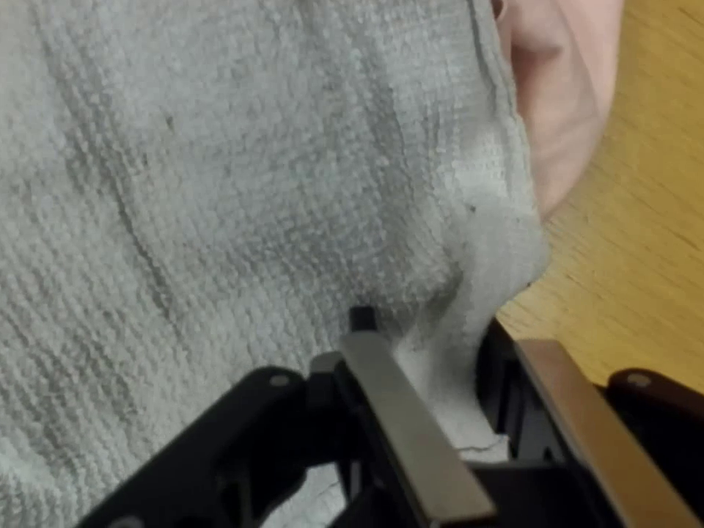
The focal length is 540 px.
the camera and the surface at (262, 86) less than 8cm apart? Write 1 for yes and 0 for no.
0
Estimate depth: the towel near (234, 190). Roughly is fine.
15cm
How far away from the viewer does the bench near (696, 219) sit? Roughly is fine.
20cm
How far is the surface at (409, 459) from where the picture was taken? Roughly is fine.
9cm
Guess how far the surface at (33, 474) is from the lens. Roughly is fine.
17cm
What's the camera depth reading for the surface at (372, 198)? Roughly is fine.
15cm
